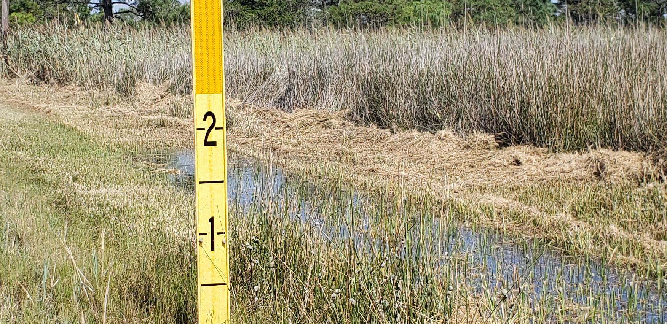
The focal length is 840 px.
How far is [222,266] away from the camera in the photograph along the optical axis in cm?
358

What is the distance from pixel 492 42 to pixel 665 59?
3027 mm

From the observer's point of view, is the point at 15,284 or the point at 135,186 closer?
the point at 15,284

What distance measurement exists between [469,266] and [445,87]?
25.8ft

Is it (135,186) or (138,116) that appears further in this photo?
(138,116)

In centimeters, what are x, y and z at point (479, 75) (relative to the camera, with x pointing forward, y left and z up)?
(1162, -197, 118)

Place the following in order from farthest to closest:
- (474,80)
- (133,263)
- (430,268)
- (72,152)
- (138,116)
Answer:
1. (138,116)
2. (474,80)
3. (72,152)
4. (133,263)
5. (430,268)

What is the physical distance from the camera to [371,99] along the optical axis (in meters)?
13.8

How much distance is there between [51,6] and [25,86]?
21.0 metres

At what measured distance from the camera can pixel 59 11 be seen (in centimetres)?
4168

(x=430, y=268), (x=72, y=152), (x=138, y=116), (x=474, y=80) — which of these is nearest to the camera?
(x=430, y=268)

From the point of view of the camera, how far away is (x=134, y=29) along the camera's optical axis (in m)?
25.4

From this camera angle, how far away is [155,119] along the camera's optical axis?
46.0ft

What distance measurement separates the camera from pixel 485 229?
257 inches

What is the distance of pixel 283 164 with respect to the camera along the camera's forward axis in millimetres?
9982

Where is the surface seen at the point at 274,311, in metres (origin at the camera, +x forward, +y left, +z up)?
(3.94, 0.28, -0.70)

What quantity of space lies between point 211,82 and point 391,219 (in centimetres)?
229

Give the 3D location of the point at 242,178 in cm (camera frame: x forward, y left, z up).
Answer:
(852, 94, -16)

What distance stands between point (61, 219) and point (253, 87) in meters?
11.4

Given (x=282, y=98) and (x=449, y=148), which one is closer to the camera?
(x=449, y=148)

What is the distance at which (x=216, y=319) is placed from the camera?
364 centimetres

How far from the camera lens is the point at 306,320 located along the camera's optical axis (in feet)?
12.4

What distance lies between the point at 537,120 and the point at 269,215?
20.5 feet
